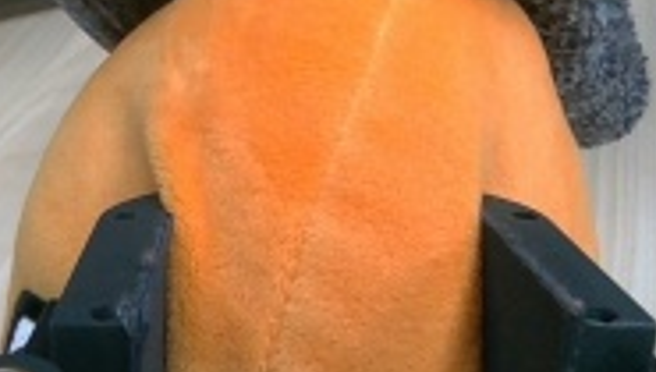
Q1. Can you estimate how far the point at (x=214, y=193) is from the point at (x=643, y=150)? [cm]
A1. 24.2

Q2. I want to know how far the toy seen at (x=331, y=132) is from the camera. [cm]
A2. 8.6

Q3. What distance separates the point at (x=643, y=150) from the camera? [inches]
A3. 11.5

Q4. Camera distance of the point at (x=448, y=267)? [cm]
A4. 8.6

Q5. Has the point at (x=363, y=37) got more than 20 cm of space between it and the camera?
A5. No.

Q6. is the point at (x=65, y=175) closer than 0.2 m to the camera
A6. Yes.

